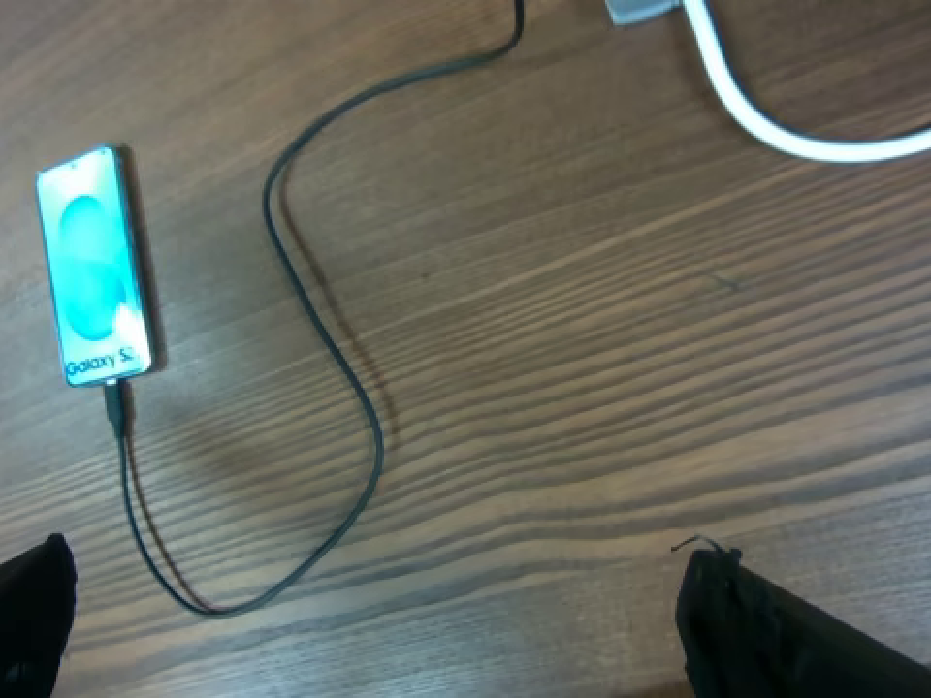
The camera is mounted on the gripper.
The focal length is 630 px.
Give the along-axis distance from the fingertip plane to the phone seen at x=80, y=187. Use centimetres. Around 33.6 centimeters
Does the end effector need a leftward or rightward shift to align with the phone? Left
